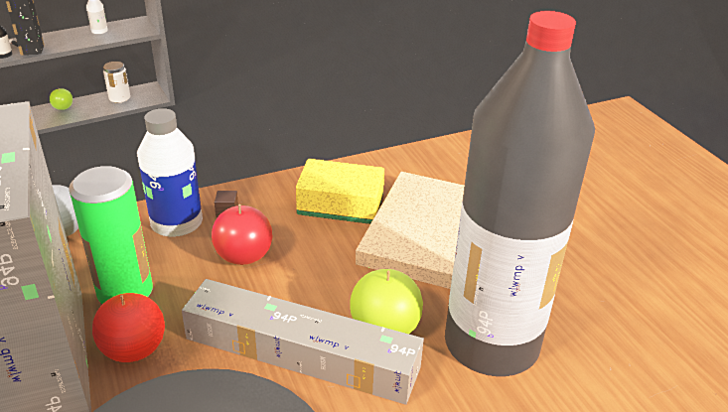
Q1. What is the depth value of the box at <10, 268>? Answer in centimeters.
A1. That's 49.9cm.

Q2. Which would the camera see as farther away: the block at <224, 201> or the bottle at <518, 204>?
A2. The more distant is the block.

Q3. Which is more close to camera, the spot at <312, 155> or the spot at <528, 68>?
A3. The spot at <528, 68>, I think.

Q4. Pick the nearer of the spot at <192, 335> and the spot at <74, 371>.
A4. Looks like the spot at <74, 371>.

Q5. What's the depth to the spot at <258, 325>? Answer in centimeters.
A5. Estimated at 64.7cm.

Q6. depth from camera for the spot at <536, 325>
Answer in centimeters.
A6. That's 63.1cm.

Q7. Next, the distance between the box at <10, 268> and the bottle at <518, 204>. Answer in centimeters.
A7. Around 35.5cm.

